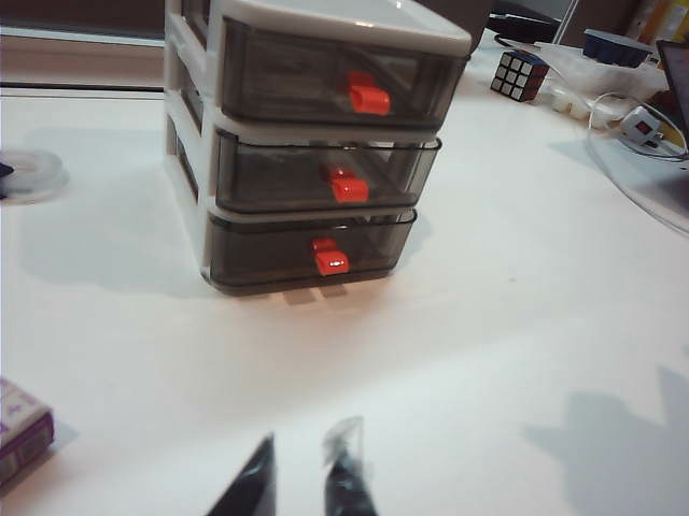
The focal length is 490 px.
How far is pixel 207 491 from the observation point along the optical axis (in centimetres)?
19.7

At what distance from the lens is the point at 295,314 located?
0.945ft

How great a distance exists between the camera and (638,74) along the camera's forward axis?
0.75 meters

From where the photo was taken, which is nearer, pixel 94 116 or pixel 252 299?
pixel 252 299

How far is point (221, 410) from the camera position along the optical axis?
0.747 feet

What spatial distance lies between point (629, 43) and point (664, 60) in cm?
24.0

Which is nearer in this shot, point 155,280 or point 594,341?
point 155,280

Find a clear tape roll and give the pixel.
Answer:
[26,173]

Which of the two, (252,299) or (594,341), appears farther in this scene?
(594,341)

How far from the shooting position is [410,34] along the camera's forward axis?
238mm

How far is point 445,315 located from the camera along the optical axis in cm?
32.1

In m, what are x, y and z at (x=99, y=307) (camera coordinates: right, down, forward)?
(-0.134, 0.026, 0.259)

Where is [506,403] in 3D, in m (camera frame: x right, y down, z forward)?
(0.085, 0.080, 0.273)

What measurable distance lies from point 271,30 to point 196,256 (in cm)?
14.6

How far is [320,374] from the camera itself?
25.8 cm

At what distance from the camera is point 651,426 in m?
0.29

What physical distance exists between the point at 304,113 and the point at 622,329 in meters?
0.28

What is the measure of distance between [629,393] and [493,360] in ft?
0.29
